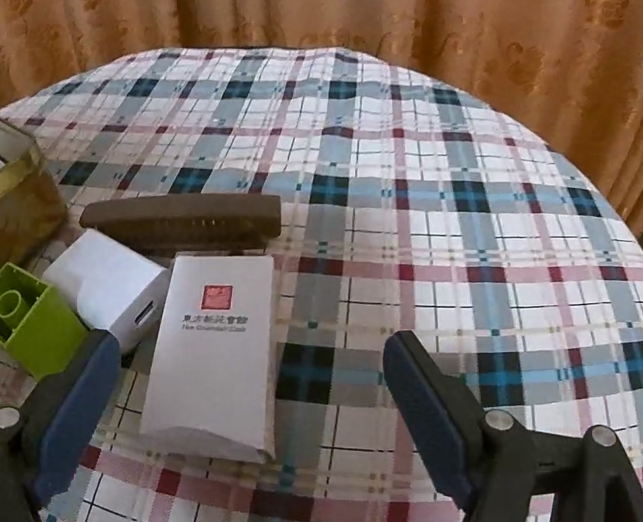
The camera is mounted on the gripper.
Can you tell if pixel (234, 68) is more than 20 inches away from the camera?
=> No.
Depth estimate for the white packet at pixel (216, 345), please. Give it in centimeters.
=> Its depth is about 13.6 centimeters.
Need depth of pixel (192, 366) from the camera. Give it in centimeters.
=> Close to 13.0 centimeters.
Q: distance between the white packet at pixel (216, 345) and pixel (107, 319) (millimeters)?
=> About 47 millimeters, straight-line.
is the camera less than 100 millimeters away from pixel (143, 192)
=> No.
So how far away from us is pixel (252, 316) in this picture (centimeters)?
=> Looks like 14.5 centimeters.
